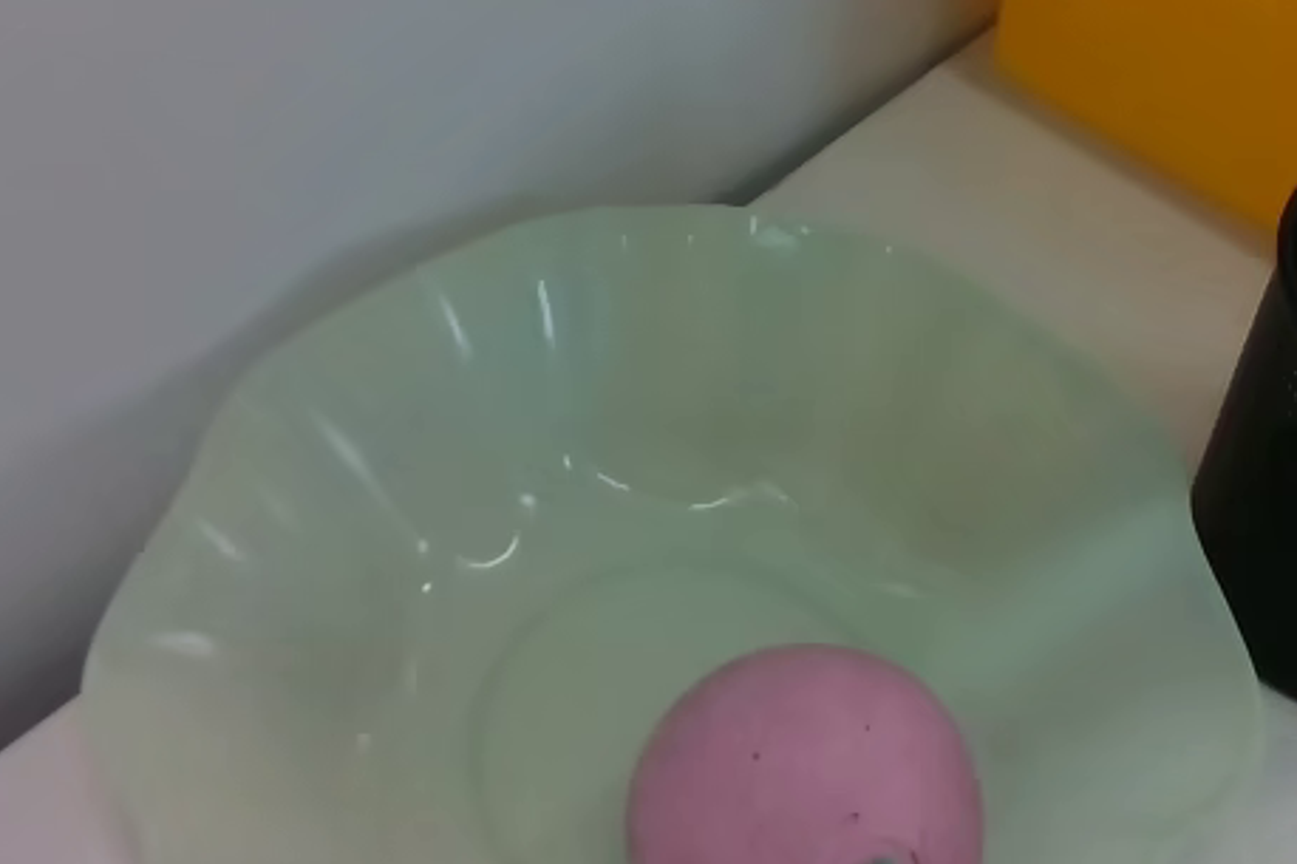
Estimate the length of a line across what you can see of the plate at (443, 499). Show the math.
Actual size ≈ 21.9 cm
Edge pixels: (111, 606), (1221, 606)
Size in the image = 1221 - 111 = 1110 px
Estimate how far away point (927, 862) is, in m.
0.31
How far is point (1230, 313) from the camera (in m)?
0.46
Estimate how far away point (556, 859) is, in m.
0.36
